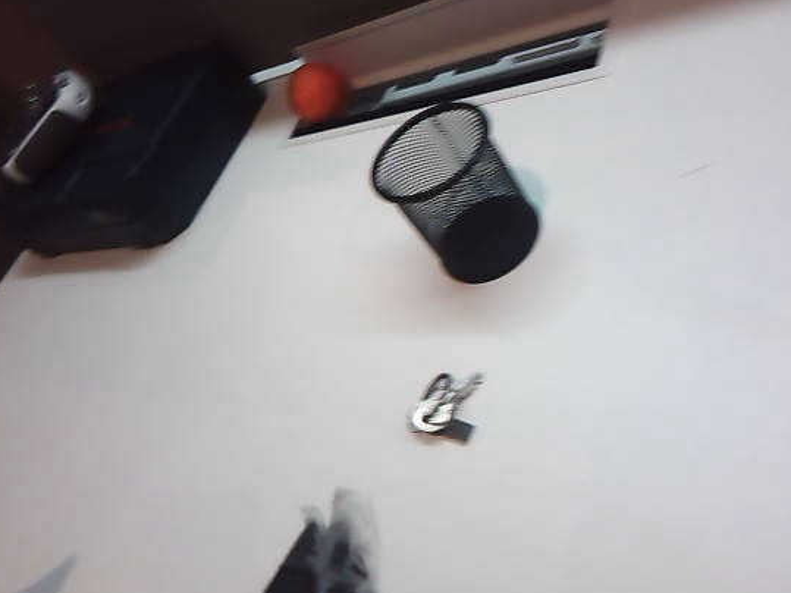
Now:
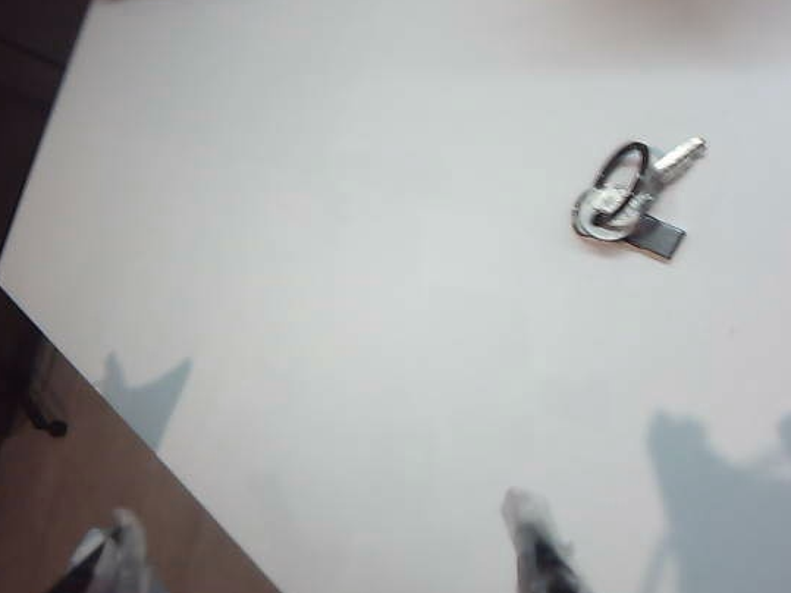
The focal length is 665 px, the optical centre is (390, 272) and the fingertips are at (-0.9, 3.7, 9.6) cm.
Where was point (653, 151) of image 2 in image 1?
[454, 379]
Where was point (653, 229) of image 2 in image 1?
[457, 425]
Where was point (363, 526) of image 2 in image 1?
out of view
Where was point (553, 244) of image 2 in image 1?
[395, 438]
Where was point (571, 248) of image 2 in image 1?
[406, 440]
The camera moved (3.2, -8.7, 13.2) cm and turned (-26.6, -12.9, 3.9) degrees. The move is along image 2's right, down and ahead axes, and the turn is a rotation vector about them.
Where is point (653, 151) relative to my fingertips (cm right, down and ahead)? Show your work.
In image 1: (454, 379)
Lens distortion: small
Without the rotation = (454, 379) rotated by (26.6, 12.9, -3.9) degrees = (616, 48)
Parallax in y = 48 − 151 = -103 px
Pixels from centre = 48 − 272 = -224 px
Depth = (focal length × move down − pixels from centre × move ahead) / parallax = (665 × (-8.7) − (-224) × 13.2) / (-103) = (-5785.5 − (-2956.8)) / (-103) = -2828.7 / (-103) = 27.5 cm
Right of the camera = (x − centre x) × depth / focal length = (653 − 390) × 27.5 / 665 = 10.9 cm
Down from the camera = (y − centre y) × depth / focal length = (151 − 272) × 27.5 / 665 = -5.0 cm
From the fingertips = (right, down, depth) − fingertips = (10.9, -5.0, 27.5) − (-0.9, 3.7, 9.6) = (11.8, -8.7, 17.9) cm
Would the fingertips close on that exact spot? no
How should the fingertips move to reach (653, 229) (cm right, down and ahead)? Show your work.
In image 1: (457, 425)
Lens distortion: small
Without the rotation = (457, 425) rotated by (26.6, 12.9, -3.9) degrees = (618, 98)
Parallax in y = 98 − 229 = -131 px
Pixels from centre = 98 − 272 = -174 px
Depth = (focal length × move down − pixels from centre × move ahead) / parallax = (665 × (-8.7) − (-174) × 13.2) / (-131) = (-5785.5 − (-2296.8)) / (-131) = -3488.7 / (-131) = 26.6 cm
Right of the camera = (x − centre x) × depth / focal length = (653 − 390) × 26.6 / 665 = 10.5 cm
Down from the camera = (y − centre y) × depth / focal length = (229 − 272) × 26.6 / 665 = -1.7 cm
From the fingertips = (right, down, depth) − fingertips = (10.5, -1.7, 26.6) − (-0.9, 3.7, 9.6) = (11.4, -5.4, 17.0) cm
Would the fingertips close on that exact spot? no
